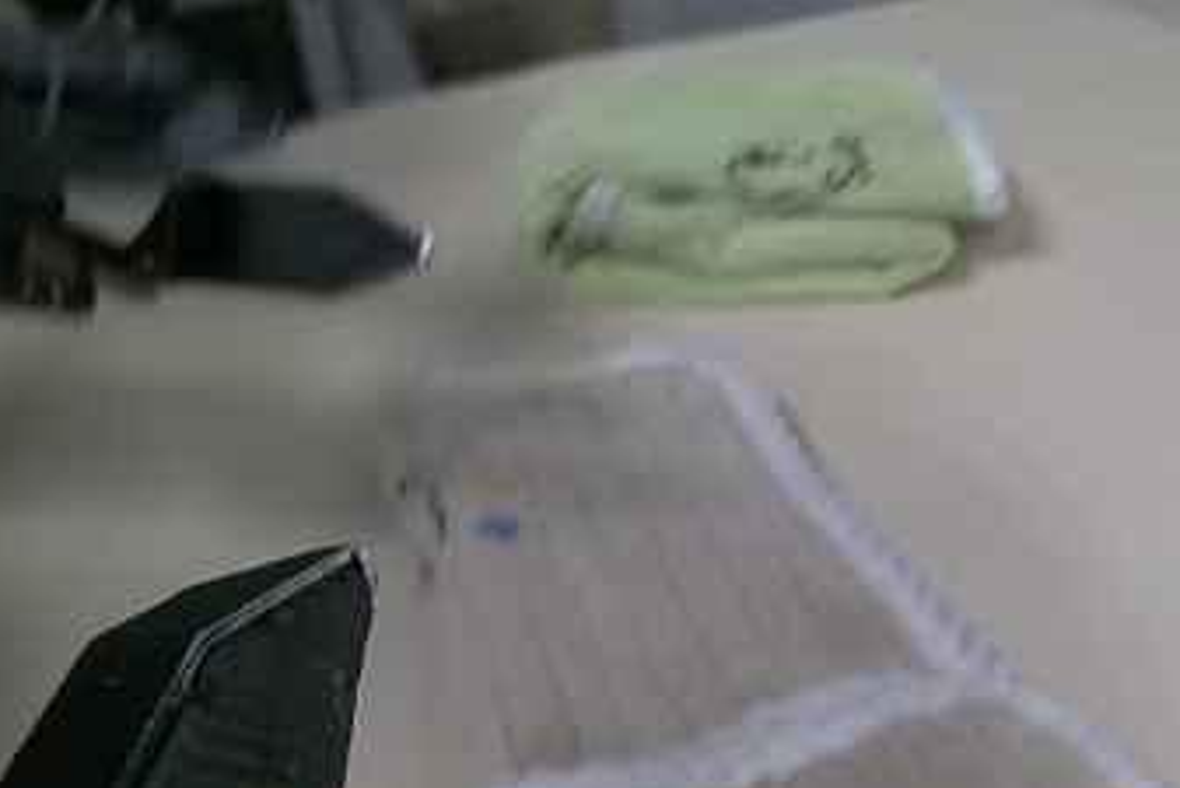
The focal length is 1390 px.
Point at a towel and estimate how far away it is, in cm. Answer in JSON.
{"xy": [723, 183], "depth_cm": 46.2}
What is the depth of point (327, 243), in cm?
33.0
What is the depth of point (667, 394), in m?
0.42
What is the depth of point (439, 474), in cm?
39.1
